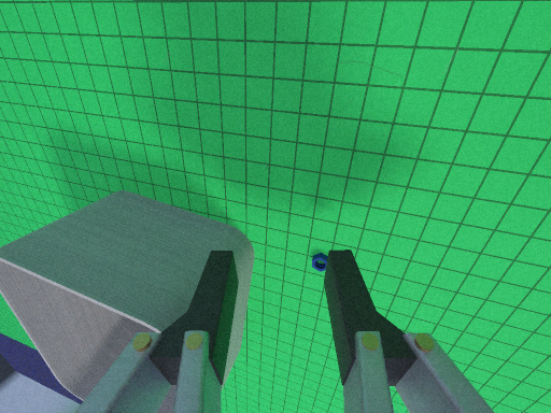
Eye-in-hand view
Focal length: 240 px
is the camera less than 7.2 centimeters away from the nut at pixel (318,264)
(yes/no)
No
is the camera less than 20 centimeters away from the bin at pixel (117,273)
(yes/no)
Yes
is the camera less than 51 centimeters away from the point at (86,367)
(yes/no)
Yes
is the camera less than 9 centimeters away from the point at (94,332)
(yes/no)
No
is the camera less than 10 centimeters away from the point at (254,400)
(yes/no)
No
